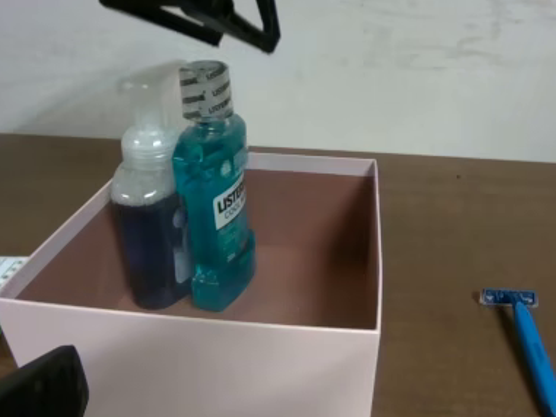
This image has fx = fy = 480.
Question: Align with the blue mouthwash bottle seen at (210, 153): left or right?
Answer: left

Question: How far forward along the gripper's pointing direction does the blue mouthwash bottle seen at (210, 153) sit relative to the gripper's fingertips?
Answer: roughly 8.4 inches

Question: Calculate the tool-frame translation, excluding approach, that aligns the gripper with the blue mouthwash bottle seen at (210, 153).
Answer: left by 2.6 inches, down by 1.1 inches

